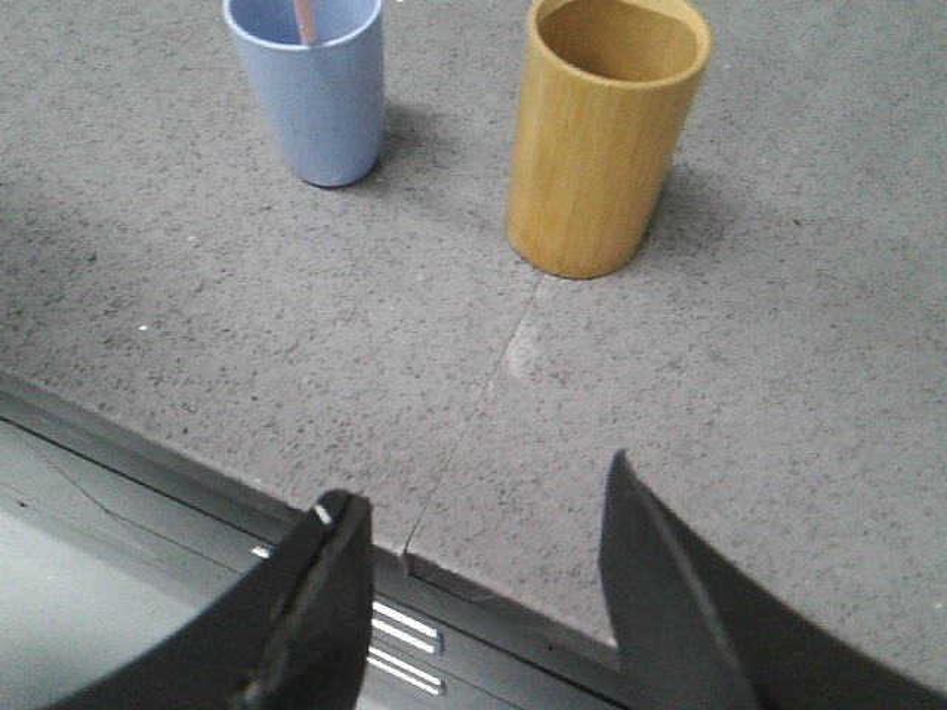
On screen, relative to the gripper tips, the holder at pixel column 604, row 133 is higher.
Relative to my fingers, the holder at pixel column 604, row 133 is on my right.
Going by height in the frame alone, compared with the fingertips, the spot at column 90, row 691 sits lower.
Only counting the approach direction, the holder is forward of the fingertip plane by 23.4cm.
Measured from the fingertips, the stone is 25.2cm away.
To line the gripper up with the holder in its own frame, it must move 4.2cm up.
